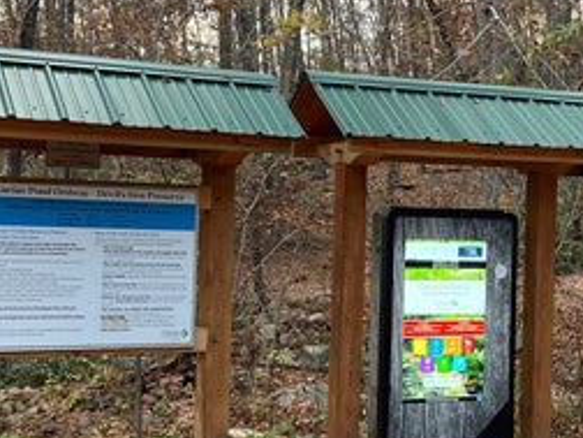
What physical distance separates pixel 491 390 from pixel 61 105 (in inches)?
104

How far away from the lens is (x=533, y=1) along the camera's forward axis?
14463mm

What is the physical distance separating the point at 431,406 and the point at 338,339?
630 mm

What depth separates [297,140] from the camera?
5006 mm

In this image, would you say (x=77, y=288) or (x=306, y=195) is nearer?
(x=77, y=288)

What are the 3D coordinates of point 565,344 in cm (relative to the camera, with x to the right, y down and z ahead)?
(215, 99, 824)

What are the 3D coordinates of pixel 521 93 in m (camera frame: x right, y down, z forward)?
(1.22, -0.66, 5.58)

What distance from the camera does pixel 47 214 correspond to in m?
4.96

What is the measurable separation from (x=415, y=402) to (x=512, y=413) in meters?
0.63

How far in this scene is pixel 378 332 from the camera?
17.8 feet

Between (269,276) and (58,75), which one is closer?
(58,75)

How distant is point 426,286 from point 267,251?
5.37 meters

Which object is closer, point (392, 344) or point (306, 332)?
point (392, 344)

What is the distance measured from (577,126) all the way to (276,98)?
1595mm

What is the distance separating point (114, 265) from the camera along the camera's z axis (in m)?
5.10

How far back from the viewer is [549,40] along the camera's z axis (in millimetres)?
8465

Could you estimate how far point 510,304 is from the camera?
5657 millimetres

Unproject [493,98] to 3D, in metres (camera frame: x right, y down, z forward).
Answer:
(1.06, -0.63, 5.52)

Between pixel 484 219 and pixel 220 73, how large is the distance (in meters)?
1.58

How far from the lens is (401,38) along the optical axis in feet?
44.5

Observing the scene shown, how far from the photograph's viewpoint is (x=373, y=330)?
5.48 metres
